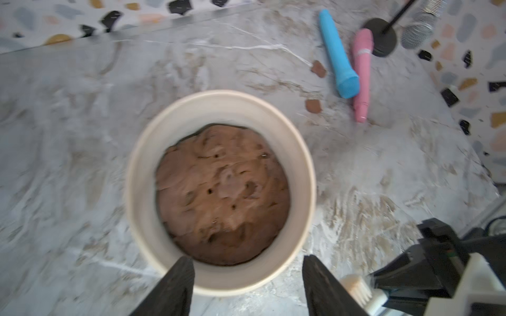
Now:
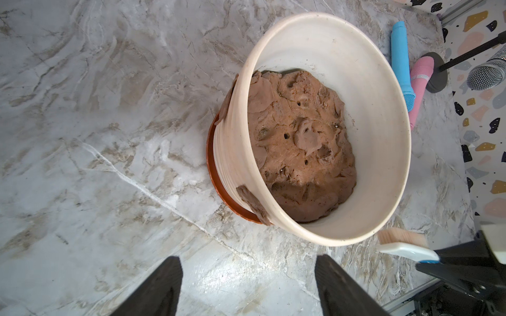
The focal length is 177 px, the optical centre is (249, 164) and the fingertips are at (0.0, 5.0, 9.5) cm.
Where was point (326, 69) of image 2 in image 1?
[231, 117]
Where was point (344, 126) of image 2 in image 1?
[271, 152]
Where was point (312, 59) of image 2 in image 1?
[213, 116]
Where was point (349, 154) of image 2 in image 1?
[281, 177]
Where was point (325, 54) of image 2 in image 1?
[219, 111]
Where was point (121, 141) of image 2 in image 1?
[96, 234]
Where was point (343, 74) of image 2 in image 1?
[245, 116]
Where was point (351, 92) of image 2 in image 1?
[260, 126]
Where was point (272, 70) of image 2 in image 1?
[186, 136]
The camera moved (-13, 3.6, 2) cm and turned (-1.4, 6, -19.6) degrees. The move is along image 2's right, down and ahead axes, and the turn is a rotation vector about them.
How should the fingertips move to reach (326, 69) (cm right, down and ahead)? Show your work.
Match in image 1: (231, 117)
Lens distortion: small
Without the rotation = (231, 117) rotated by (1.4, -6, 19.6) degrees = (230, 105)
Shift in x = 230 − 326 = -96 px
Pixels from centre = 230 − 249 = -19 px
Depth = (focal length × move right − pixels from centre × move ahead) / shift = (177 × (-13) − (-19) × 2) / (-96) = (-2301 − (-38)) / (-96) = -2263 / (-96) = 23.6 cm
Right of the camera ≈ 10.2 cm
Down from the camera ≈ -11.7 cm
Offset = (right, down, depth) − fingertips = (10.2, -11.7, 23.6) − (0.0, 5.0, 9.5) = (10.2, -16.7, 14.1) cm
Would closing now pinch that exact spot? no
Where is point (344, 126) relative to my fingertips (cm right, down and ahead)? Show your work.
Match in image 1: (271, 152)
Lens distortion: small
Without the rotation = (271, 152) rotated by (1.4, -6, 19.6) degrees = (256, 153)
Shift in x = 256 − 344 = -88 px
Pixels from centre = 256 − 249 = 7 px
Depth = (focal length × move right − pixels from centre × move ahead) / shift = (177 × (-13) − 7 × 2) / (-88) = (-2301 − 14) / (-88) = -2315 / (-88) = 26.3 cm
Right of the camera ≈ 14.1 cm
Down from the camera ≈ -5.3 cm
Offset = (right, down, depth) − fingertips = (14.1, -5.3, 26.3) − (0.0, 5.0, 9.5) = (14.1, -10.3, 16.8) cm
Would closing now pinch that exact spot? no
